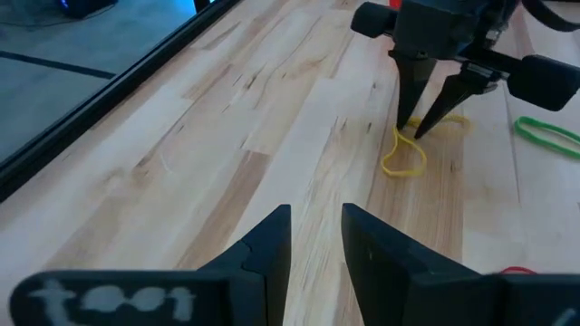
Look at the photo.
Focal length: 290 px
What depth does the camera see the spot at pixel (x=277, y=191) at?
0.268m.
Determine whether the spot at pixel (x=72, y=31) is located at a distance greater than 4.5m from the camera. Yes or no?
No.
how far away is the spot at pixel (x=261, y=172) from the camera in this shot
0.283m.
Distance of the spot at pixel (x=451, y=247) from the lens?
0.224m.
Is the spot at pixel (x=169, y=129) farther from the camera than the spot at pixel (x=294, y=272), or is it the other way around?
The spot at pixel (x=169, y=129).
